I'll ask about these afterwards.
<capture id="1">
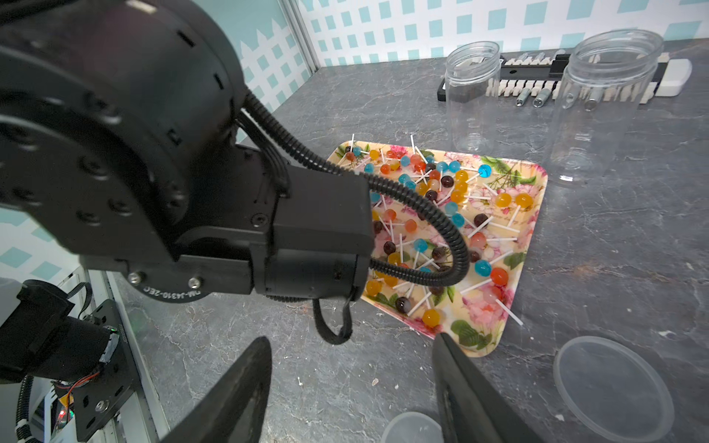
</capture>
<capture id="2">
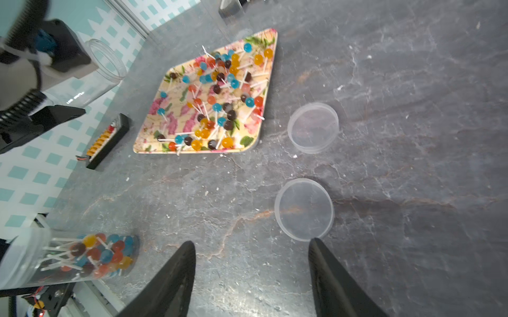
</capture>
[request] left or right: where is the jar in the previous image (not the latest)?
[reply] right
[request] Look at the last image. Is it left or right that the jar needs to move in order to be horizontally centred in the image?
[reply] right
